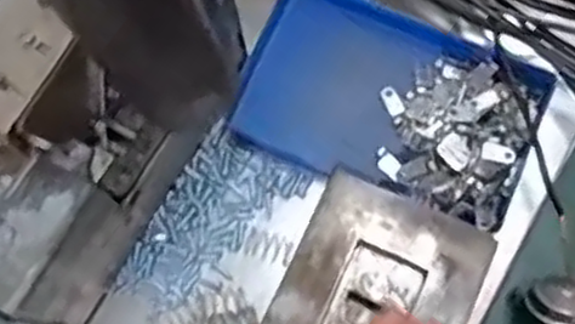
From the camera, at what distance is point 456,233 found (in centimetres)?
29.6

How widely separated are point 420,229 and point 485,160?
0.141 feet

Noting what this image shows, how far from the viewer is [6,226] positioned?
24.9 centimetres

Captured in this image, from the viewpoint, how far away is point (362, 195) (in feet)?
0.986

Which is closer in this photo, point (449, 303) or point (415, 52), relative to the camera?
point (449, 303)

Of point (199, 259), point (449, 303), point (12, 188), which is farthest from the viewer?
point (199, 259)

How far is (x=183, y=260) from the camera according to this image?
320 millimetres

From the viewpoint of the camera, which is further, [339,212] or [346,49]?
[346,49]

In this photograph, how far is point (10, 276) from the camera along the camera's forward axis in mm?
245

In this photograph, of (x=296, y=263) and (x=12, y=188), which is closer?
(x=12, y=188)

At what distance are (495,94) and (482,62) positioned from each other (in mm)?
14

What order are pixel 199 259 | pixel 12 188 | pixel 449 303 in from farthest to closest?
pixel 199 259
pixel 449 303
pixel 12 188

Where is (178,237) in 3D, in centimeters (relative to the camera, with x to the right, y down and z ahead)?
(-4.1, 2.9, 32.2)

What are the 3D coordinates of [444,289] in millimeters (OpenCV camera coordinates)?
(55, 44, 292)

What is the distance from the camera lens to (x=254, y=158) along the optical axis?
1.085ft

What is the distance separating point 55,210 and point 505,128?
0.555 ft

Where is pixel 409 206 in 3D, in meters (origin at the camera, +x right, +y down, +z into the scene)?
(0.043, 0.016, 0.297)

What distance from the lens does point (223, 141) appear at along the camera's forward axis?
33.2 cm

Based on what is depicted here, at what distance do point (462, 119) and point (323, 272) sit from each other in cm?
8.3

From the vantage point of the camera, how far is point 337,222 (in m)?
0.299

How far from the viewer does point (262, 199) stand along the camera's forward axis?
0.327 metres

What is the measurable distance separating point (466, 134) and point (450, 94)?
17mm

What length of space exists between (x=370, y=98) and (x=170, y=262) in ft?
0.331
